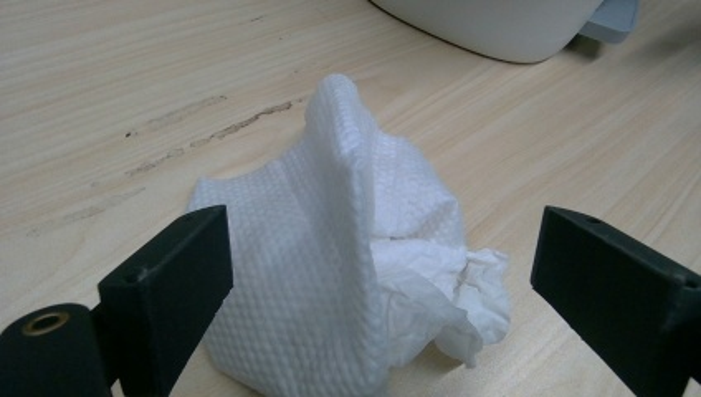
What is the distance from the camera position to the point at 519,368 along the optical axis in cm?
15.1

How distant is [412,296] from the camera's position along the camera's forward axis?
122 mm

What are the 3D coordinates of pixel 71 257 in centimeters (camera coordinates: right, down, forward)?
(-11.8, 2.5, 15.0)

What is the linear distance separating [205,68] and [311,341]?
17.6cm

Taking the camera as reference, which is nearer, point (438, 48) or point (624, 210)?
point (624, 210)

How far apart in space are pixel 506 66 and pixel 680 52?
16.8 centimetres

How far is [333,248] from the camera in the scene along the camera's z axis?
128 millimetres

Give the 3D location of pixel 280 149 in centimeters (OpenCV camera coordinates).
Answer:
(-3.8, -2.6, 19.2)

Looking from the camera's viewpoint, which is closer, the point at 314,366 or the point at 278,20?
the point at 314,366

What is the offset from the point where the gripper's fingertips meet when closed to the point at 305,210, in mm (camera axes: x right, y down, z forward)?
(-28, -3, 34)

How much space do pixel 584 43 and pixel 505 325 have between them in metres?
0.257

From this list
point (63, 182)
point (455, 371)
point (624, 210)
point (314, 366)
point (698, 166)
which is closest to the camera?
point (314, 366)

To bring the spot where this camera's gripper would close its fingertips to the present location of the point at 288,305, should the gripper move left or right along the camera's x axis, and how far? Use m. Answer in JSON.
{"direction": "left", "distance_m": 0.031}

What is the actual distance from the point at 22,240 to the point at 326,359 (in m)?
0.141

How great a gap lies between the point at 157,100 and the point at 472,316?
196 millimetres

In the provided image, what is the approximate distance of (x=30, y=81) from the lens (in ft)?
0.640

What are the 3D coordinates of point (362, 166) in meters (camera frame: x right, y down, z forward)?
(0.004, -0.010, 0.114)

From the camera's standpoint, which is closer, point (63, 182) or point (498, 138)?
point (63, 182)

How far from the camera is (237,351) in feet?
0.420

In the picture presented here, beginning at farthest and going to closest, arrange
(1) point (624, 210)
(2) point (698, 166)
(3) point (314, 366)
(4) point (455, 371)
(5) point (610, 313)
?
(2) point (698, 166) > (1) point (624, 210) > (4) point (455, 371) > (3) point (314, 366) > (5) point (610, 313)

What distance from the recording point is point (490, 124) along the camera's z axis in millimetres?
223

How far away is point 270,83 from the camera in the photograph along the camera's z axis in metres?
0.216

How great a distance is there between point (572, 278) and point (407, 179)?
84mm

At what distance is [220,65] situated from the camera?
21.9 centimetres

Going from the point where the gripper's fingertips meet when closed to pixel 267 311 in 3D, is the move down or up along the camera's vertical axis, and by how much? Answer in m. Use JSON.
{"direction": "down", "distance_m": 0.032}

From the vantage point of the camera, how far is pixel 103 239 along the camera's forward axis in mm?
156

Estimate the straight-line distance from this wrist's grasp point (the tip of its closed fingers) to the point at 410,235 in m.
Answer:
0.043
